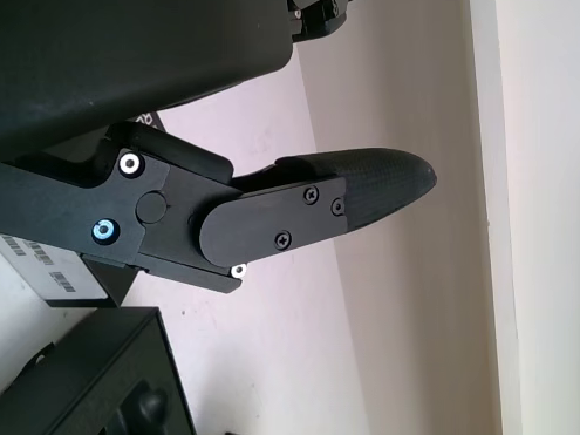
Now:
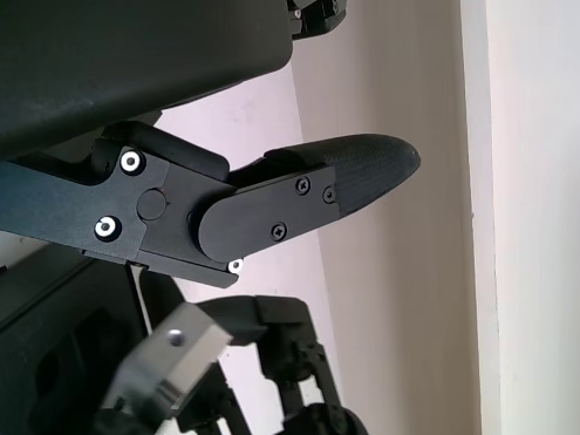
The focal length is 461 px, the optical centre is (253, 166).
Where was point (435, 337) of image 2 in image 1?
[454, 339]
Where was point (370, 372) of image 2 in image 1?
[392, 373]
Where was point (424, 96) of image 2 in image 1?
[437, 108]
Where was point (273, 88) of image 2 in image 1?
[287, 109]
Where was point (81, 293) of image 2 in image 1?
[125, 371]
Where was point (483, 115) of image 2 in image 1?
[496, 125]
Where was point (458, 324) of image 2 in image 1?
[477, 326]
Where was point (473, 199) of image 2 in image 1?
[489, 207]
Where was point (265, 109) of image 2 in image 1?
[280, 132]
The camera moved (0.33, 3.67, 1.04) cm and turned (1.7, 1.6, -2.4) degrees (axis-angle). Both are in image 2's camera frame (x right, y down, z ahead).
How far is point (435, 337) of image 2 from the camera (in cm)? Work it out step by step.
Same point in image 1: (454, 339)
Lens distortion: small
With the camera's turn undone = (454, 339) rotated by (-1.7, -1.6, 2.4) degrees = (433, 361)
Disparity in y = 361 - 337 = 24 px
Pixels from centre = 361 - 166 = 195 px
Depth = (focal length * move down - pixels from centre * move ahead) / disparity = (461 * 3.67 - 195 * 1.04) / 24 = (1691.87 - 202.8) / 24 = 1489.07 / 24 = 62.0 cm
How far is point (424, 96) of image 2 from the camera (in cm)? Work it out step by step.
Same point in image 1: (437, 108)
Lens distortion: small
With the camera's turn undone = (437, 108) rotated by (-1.7, -1.6, 2.4) degrees = (424, 130)
Disparity in y = 130 - 96 = 34 px
Pixels from centre = 130 - 166 = -36 px
Depth = (focal length * move down - pixels from centre * move ahead) / disparity = (461 * 3.67 - (-36) * 1.04) / 34 = (1691.87 - (-37.44)) / 34 = 1729.31 / 34 = 50.9 cm
